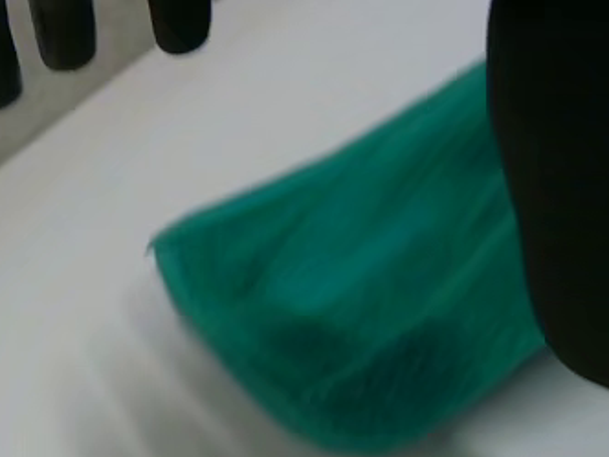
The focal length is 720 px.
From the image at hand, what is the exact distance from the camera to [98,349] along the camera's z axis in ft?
0.97

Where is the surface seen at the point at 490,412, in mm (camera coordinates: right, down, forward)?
(48, 48, 193)

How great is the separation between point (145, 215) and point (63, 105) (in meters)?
0.32

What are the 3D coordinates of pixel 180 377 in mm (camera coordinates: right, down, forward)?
(-45, 54, 257)

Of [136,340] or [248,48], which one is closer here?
[136,340]

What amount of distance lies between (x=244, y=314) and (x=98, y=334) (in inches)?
3.26

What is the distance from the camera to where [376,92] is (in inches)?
14.29

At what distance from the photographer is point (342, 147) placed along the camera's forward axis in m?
0.33

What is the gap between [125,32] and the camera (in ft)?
2.17

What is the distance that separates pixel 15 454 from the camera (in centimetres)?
26.5

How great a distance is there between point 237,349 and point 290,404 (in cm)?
3.7

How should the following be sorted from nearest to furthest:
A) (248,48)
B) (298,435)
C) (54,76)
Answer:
(298,435) < (248,48) < (54,76)

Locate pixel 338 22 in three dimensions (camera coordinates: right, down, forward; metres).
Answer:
(0.019, -0.126, 0.464)

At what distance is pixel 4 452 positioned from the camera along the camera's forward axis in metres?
0.27

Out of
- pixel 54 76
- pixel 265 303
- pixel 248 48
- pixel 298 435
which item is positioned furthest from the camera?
pixel 54 76

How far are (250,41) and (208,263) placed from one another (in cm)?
28.2

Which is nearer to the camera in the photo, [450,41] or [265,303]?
[265,303]

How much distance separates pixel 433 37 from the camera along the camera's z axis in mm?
380

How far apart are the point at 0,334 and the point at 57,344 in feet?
0.18

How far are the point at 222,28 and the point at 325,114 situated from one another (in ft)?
0.86

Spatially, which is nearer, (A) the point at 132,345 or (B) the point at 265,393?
(B) the point at 265,393

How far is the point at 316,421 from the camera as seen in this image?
21.0cm

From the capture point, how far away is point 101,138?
52.9 centimetres
